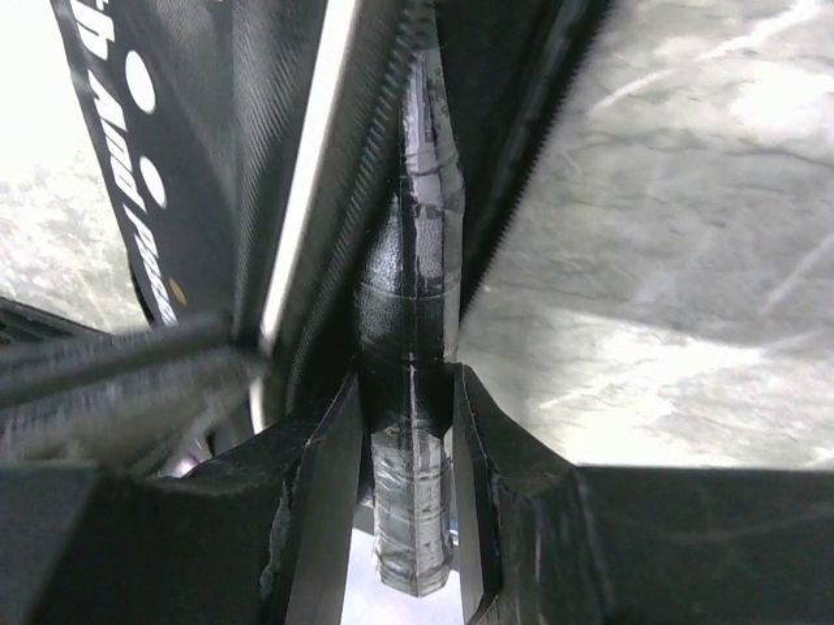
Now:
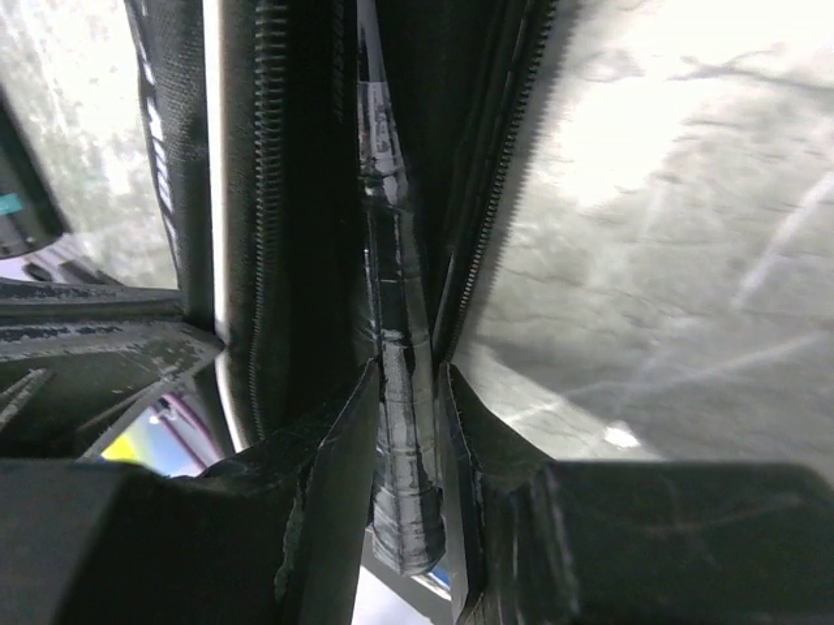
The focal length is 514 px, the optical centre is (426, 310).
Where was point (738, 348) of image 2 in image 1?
[760, 340]
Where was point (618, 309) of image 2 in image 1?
[661, 317]
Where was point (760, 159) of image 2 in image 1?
[794, 214]
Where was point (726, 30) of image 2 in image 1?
[778, 124]
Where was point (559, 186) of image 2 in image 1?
[617, 228]
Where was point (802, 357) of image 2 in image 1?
[808, 343]
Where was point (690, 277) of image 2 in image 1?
[726, 293]
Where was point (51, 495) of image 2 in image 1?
on the gripper
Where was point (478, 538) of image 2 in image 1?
on the gripper
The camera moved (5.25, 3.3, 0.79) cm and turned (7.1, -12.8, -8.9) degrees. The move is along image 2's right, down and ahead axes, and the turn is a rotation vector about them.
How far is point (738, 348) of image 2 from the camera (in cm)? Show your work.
Same point in image 1: (760, 340)
Lens distortion: small
With the camera's turn undone = (760, 340) rotated by (-7.1, 12.8, 8.9) degrees = (949, 492)
Shift in x = 949 - 738 = 211 px
Pixels from centre = 949 - 426 = 523 px
Depth = (focal length × move right - pixels from centre × move ahead) / shift = (514 × 5.25 - 523 × 0.79) / 211 = (2698.5 - 413.17) / 211 = 2285.33 / 211 = 10.8 cm
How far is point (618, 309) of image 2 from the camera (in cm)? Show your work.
Same point in image 1: (661, 317)
Lens distortion: small
With the camera's turn undone = (661, 317) rotated by (-7.1, 12.8, 8.9) degrees = (813, 439)
Shift in x = 813 - 618 = 195 px
Pixels from centre = 813 - 426 = 387 px
Depth = (focal length × move right - pixels from centre × move ahead) / shift = (514 × 5.25 - 387 × 0.79) / 195 = (2698.5 - 305.73) / 195 = 2392.77 / 195 = 12.3 cm
